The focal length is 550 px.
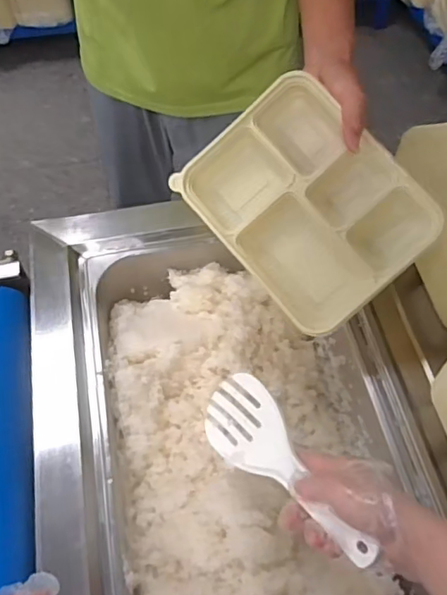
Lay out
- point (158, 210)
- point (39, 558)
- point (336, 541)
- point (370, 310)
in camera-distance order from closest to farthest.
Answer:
point (336, 541)
point (39, 558)
point (370, 310)
point (158, 210)

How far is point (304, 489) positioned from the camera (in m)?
0.485

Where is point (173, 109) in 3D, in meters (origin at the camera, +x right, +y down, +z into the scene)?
(-0.077, -0.293, 0.849)

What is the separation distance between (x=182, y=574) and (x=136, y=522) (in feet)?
0.240

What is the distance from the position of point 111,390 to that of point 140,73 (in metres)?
0.462

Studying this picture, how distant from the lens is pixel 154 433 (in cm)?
67.2

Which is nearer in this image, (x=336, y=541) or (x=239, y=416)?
(x=336, y=541)

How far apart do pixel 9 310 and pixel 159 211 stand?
18.61 inches

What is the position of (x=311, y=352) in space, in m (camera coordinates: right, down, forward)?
(0.123, 0.075, 0.773)

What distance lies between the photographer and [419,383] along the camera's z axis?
655mm

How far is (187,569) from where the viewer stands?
0.605 m

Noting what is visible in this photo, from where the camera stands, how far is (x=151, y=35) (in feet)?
2.434

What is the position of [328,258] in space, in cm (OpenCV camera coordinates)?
(11.9, -4.5, 62.3)

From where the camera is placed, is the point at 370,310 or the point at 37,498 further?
the point at 370,310

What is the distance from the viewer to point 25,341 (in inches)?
26.03

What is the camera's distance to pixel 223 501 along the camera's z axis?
2.066 ft

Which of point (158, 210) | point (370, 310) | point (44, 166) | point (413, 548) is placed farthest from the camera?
point (44, 166)

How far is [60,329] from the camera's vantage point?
26.56 inches

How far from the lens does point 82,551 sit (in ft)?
1.806

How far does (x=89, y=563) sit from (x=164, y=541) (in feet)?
0.288

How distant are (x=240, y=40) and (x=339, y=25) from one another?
17.4cm

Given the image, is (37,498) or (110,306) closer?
(37,498)

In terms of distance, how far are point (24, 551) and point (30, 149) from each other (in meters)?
1.574
